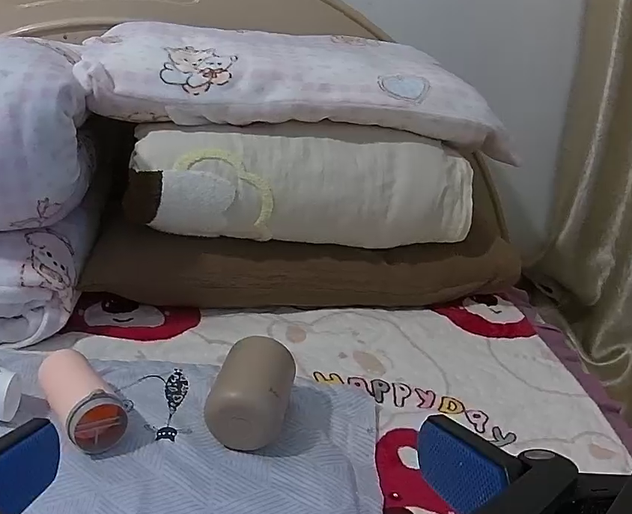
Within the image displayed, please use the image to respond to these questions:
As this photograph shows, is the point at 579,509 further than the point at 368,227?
No

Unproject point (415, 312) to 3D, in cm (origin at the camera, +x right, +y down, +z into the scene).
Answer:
(15.2, 8.2, 83.2)

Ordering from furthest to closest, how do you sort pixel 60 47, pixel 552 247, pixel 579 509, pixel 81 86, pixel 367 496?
pixel 552 247 → pixel 60 47 → pixel 81 86 → pixel 367 496 → pixel 579 509

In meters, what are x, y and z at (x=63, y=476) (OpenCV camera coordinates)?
(-0.228, 0.200, 0.445)

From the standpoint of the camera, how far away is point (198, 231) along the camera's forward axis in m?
0.73

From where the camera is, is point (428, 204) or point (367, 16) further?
point (367, 16)

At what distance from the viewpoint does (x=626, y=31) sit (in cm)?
98.7

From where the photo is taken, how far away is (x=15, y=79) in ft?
1.79

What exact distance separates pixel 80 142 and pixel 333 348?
42.0 centimetres

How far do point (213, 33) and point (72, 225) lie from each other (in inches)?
15.64

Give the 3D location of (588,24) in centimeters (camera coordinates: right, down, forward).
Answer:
(67.2, -56.3, 115.4)

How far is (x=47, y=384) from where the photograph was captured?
0.50 m

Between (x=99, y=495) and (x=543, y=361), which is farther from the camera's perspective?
(x=543, y=361)

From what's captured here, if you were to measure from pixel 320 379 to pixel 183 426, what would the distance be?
19.5 centimetres

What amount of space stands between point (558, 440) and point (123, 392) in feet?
1.70

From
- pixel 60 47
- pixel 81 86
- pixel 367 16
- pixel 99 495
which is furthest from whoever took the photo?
pixel 367 16

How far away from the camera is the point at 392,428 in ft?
2.00

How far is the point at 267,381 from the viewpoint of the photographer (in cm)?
52.0

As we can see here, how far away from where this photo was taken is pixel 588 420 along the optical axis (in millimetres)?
647

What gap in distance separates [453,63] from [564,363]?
0.73m

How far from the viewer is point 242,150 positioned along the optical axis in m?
0.71

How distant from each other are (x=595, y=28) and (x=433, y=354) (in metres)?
0.91

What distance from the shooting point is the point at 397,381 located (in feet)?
2.27
